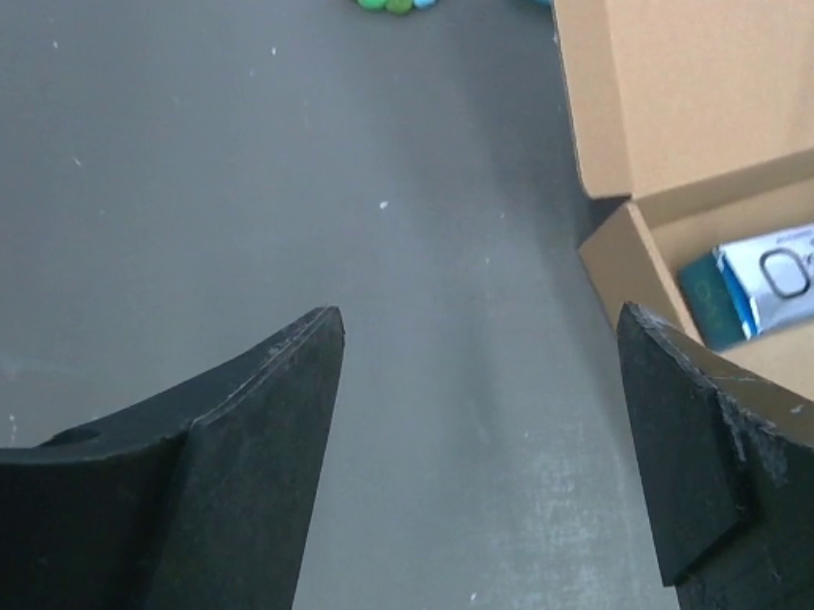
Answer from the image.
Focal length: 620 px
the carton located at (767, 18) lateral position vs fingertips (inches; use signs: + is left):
-5.5
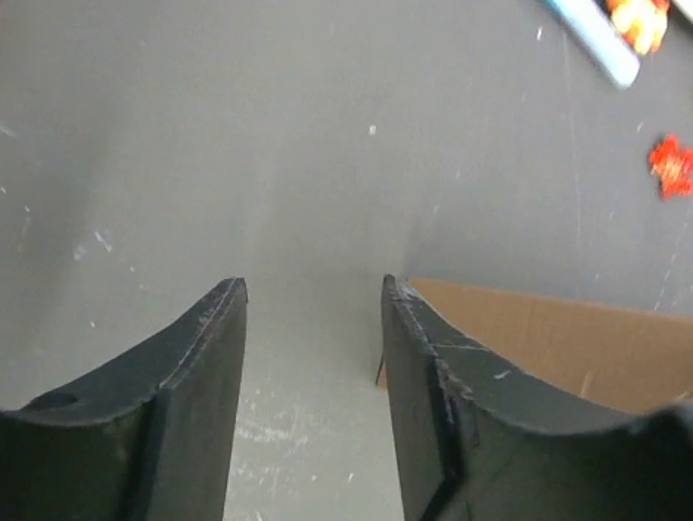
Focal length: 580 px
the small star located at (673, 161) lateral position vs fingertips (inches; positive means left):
-10.7
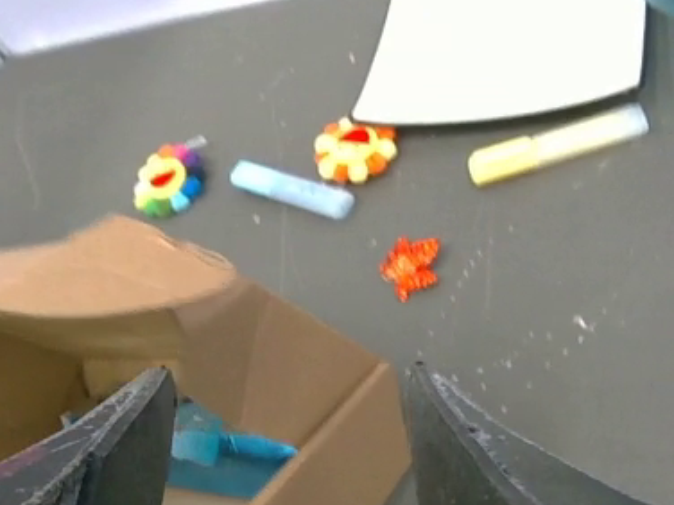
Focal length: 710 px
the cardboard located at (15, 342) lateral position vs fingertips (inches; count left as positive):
+7.2
